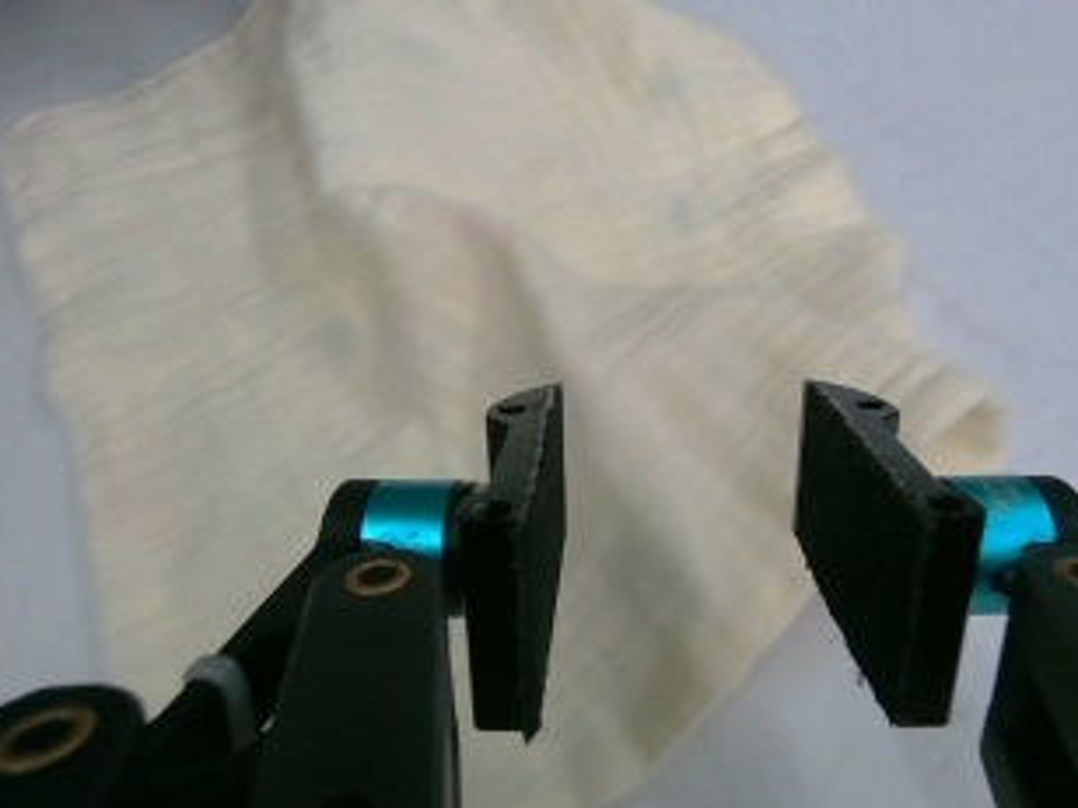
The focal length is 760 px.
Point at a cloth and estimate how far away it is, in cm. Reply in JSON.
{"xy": [432, 204], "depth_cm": 24.1}
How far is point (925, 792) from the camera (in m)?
0.15
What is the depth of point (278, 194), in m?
0.25
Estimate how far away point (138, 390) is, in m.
0.21
